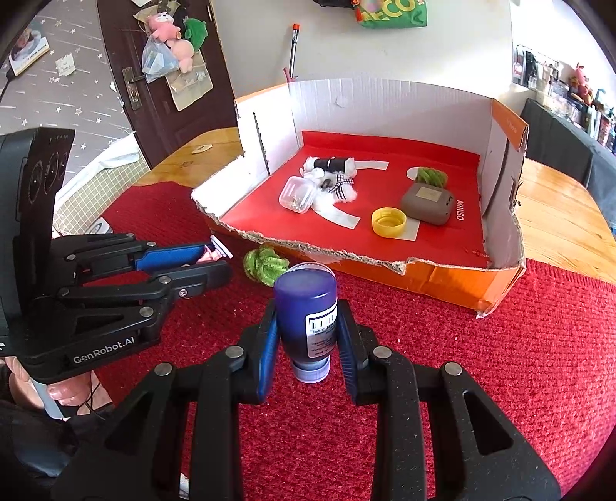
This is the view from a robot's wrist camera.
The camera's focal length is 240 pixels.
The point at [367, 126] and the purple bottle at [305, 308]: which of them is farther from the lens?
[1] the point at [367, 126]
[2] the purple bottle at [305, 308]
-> 1
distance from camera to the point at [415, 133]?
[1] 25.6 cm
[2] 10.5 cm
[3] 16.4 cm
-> 1
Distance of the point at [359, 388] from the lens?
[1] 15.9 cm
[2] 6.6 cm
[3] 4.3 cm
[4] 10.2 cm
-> 2
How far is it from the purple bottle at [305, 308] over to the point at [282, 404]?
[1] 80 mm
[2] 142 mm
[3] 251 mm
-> 1
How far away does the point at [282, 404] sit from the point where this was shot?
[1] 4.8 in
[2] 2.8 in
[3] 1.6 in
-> 1
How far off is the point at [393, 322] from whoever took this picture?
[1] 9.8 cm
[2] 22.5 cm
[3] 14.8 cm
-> 3
